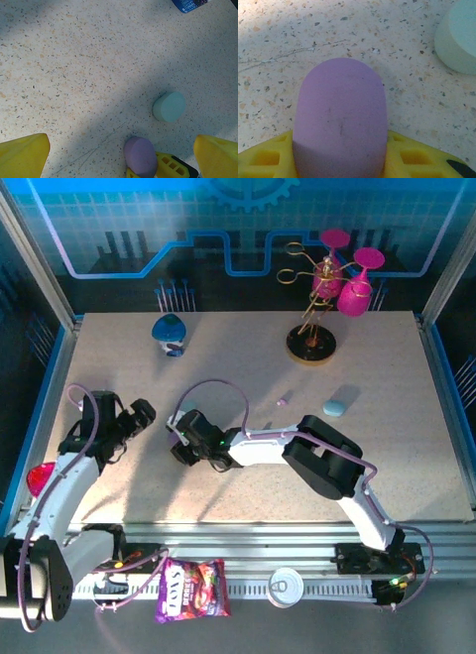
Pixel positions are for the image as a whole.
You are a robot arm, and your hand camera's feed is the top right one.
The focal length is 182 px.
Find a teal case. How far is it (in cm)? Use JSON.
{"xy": [464, 36], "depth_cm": 8.6}
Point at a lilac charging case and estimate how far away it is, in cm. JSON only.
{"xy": [339, 119], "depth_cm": 7.5}
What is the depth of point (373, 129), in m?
0.074
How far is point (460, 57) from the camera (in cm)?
9.0
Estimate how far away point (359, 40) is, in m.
0.117
